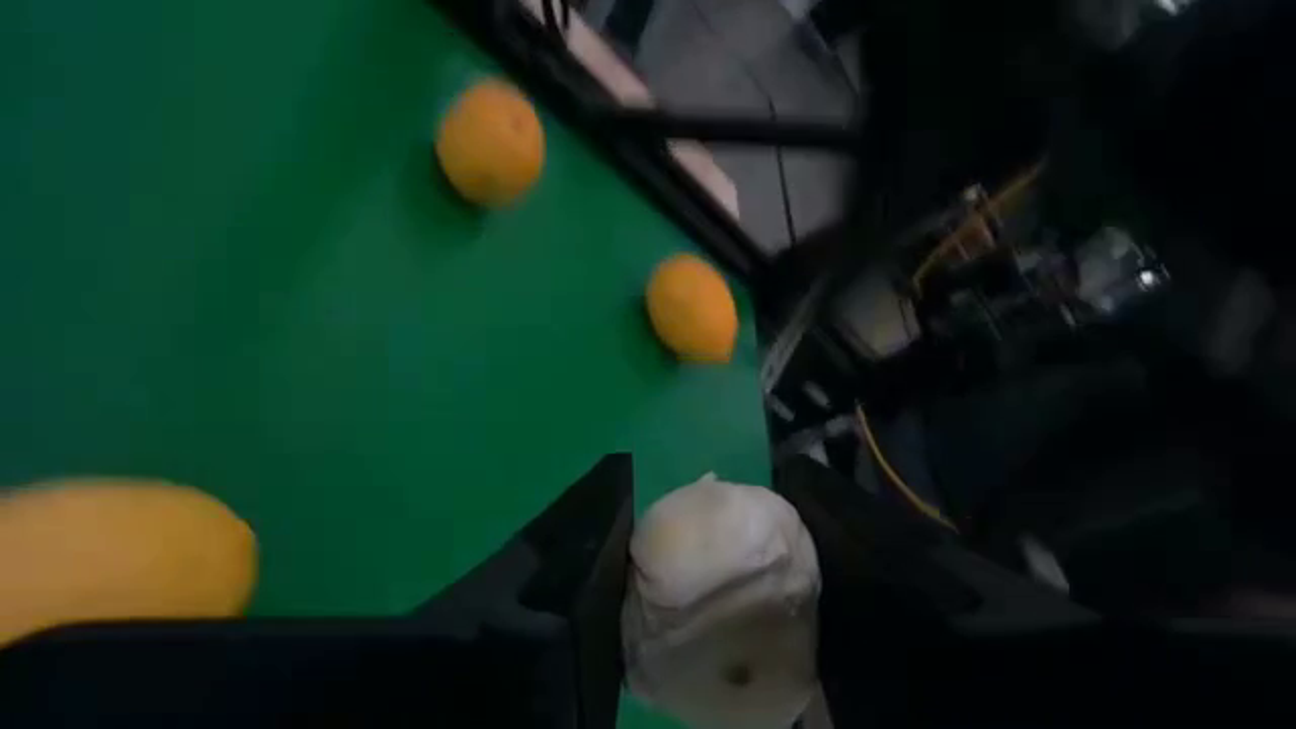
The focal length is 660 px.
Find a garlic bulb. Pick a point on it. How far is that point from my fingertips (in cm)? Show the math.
Where the fingertips would meet: pixel (713, 485), depth ≈ 11.0 cm
Garlic bulb: pixel (721, 596), depth ≈ 8.4 cm
Forward = object depth − fingertip depth = 8.4 − 11.0 = -2.6 cm
Right of the fingertips ≈ -0.1 cm
Down from the fingertips ≈ 1.0 cm
Distance = √(forward² + right² + down²) = √((-2.6)² + (-0.1)² + 1.0²) = 2.8 cm
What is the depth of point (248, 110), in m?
0.291
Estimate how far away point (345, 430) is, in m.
0.262
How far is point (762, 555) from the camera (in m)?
0.085
